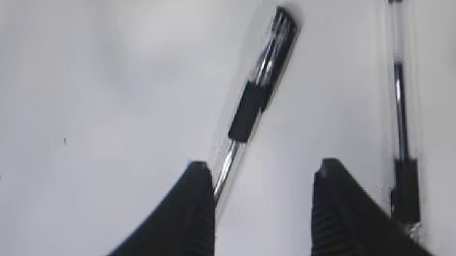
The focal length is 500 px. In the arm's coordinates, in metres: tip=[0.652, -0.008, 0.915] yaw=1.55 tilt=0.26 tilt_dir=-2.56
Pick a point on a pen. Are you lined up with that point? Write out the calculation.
Pen: at (265, 74)
Going straight down, the gripper lands at: (292, 72)
Offset right in the image ≈ -0.012 m
Offset up in the image ≈ 0.000 m
Image right, in the arm's axes = (cos(yaw), sin(yaw)) = (cos(1.55), sin(1.55)) = (0.021, 1.000)
Image up, in the arm's axes = (-sin(yaw), cos(yaw)) = (-1.000, 0.021)
Move = offset right * image right + offset up * image up = -0.012 * (0.021, 1.000) + 0.000 * (-1.000, 0.021) = (0.000, -0.012) m
New position = tip + move = (0.652, -0.008) + (0.000, -0.012) = (0.652, -0.020) m
Distance to move = sqrt(0.000^2 + (-0.012)^2) = 0.012 m
Lined up (within 0.02 m)? 0.012 < 0.02, so yes
